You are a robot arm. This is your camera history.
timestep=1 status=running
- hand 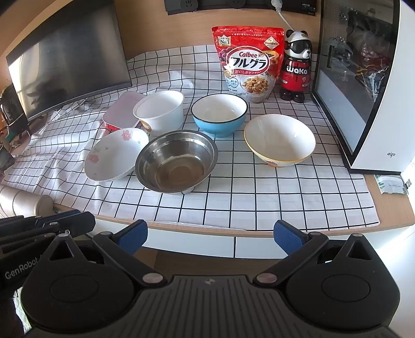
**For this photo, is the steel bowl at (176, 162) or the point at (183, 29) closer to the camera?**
the steel bowl at (176, 162)

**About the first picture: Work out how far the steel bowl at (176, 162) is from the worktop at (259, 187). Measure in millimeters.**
194 millimeters

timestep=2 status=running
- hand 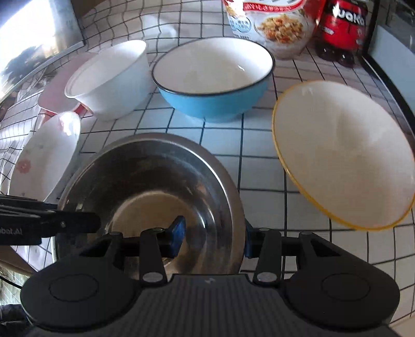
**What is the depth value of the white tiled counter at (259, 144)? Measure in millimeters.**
228 millimeters

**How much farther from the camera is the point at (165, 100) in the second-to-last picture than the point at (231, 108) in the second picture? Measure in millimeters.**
368 millimeters

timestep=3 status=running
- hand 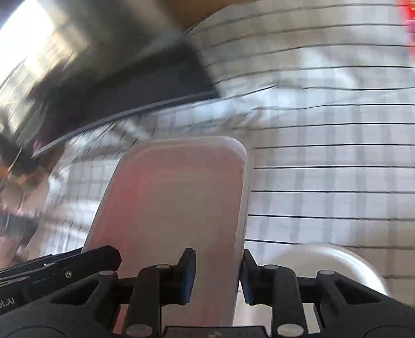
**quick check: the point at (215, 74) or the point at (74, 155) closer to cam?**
the point at (215, 74)

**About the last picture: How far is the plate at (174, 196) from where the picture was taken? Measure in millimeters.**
160 millimeters

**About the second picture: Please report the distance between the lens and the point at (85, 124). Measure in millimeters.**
287 millimeters

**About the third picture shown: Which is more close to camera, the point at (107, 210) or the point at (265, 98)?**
the point at (107, 210)

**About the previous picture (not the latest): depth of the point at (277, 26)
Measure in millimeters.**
249 millimeters

